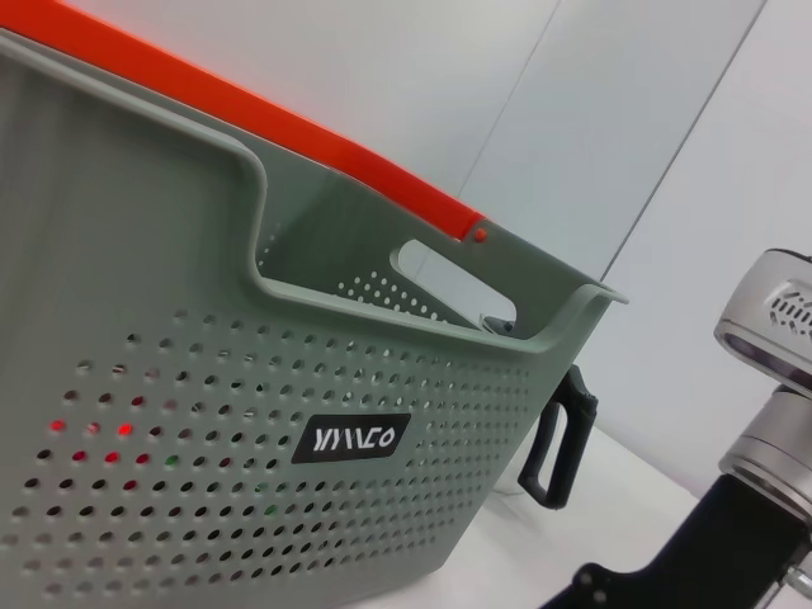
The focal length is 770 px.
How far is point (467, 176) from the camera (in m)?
0.69
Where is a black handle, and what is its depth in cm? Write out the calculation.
Position in the image: (571, 396)
Edge pixels: (538, 503), (581, 375)
Span in pixels = sqrt((581 - 538)^2 + (503 - 375)^2) = 135 px
True span: about 10.2 cm
Depth = focal length * true span / span in pixels = 770 * 10.2 / 135 = 58.2 cm
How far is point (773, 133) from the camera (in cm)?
89.9
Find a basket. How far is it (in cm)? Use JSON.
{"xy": [230, 434], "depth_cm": 26.3}
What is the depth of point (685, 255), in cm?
94.8
